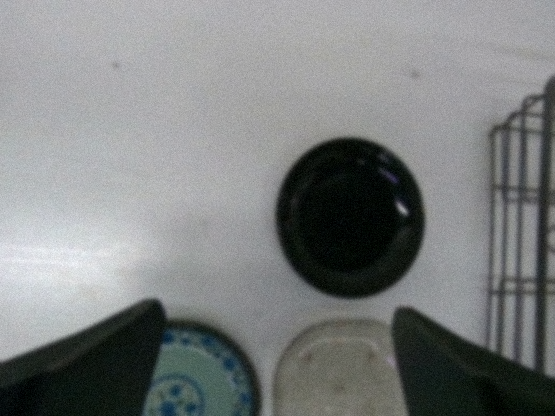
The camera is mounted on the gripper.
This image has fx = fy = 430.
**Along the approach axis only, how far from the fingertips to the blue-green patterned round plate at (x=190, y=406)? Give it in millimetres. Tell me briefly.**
57 millimetres from the fingertips.

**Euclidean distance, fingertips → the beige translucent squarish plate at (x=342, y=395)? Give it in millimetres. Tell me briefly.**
It measures 292 millimetres.

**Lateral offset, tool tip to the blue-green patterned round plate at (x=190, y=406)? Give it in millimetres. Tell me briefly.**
For the blue-green patterned round plate at (x=190, y=406): 85 millimetres left.

